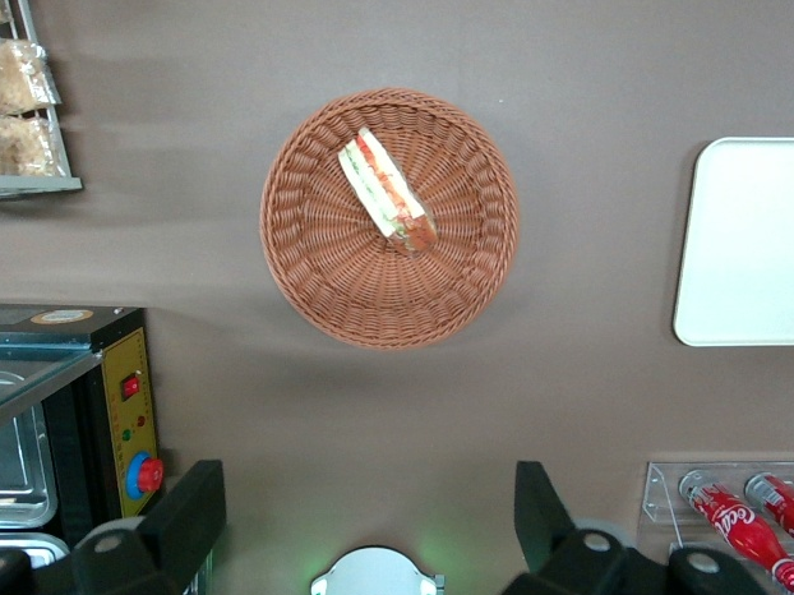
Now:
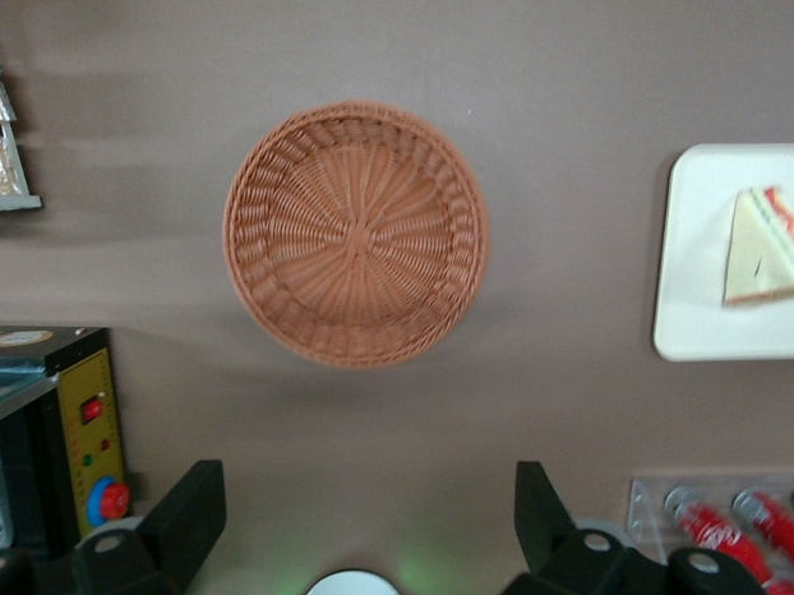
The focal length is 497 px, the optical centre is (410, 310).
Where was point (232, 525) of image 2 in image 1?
[260, 501]
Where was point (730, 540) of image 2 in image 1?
[745, 521]
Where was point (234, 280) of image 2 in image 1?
[270, 262]
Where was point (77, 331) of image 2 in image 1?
[115, 310]
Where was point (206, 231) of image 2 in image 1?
[241, 215]
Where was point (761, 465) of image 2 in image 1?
[775, 450]
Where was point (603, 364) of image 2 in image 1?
[624, 350]
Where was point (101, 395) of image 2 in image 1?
[138, 372]
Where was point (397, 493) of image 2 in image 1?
[420, 472]
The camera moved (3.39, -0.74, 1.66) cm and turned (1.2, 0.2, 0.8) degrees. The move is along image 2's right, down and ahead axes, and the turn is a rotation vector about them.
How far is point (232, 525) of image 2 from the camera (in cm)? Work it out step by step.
Match in image 1: (260, 501)
Lens distortion: small
With the camera's turn undone = (260, 501) rotated by (-1.2, -0.2, -0.8) degrees = (260, 515)
Parallax in x = 260 − 232 = 28 px
Pixels from centre = 260 − 410 = -150 px
Depth = (focal length × move right − pixels from centre × move ahead) ÷ parallax = (497 × 3.39 − (-150) × 1.66) ÷ 28 = (1684.83 − (-249)) ÷ 28 = 1933.83 ÷ 28 = 69.1 cm
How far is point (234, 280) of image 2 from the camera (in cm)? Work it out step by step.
Match in image 1: (270, 262)
Lens distortion: small
With the camera's turn undone = (270, 262) rotated by (-1.2, -0.2, -0.8) degrees = (268, 274)
Parallax in x = 268 − 234 = 34 px
Pixels from centre = 268 − 410 = -142 px
Depth = (focal length × move right − pixels from centre × move ahead) ÷ parallax = (497 × 3.39 − (-142) × 1.66) ÷ 34 = (1684.83 − (-235.72)) ÷ 34 = 1920.55 ÷ 34 = 56.5 cm
